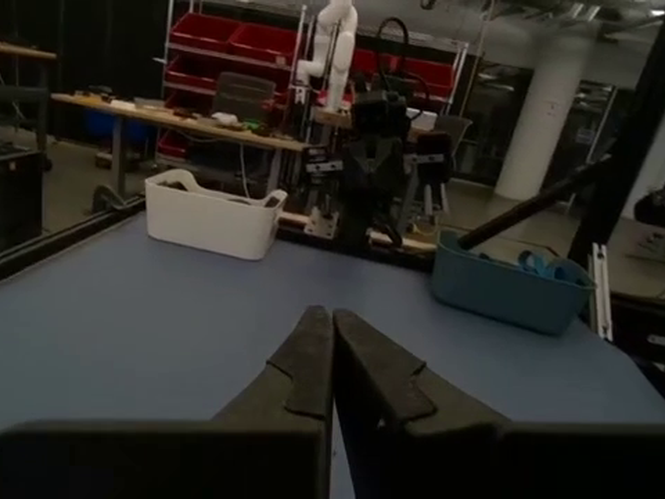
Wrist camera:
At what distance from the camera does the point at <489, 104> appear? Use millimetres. 4699 millimetres or so.
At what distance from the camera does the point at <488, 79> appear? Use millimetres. 4636 millimetres or so.
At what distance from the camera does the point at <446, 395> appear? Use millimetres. 67 millimetres or so.
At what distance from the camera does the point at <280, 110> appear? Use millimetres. 3187 millimetres or so.
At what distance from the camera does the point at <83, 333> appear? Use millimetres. 390 millimetres or so.
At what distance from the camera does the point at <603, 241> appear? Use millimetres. 728 millimetres or so.
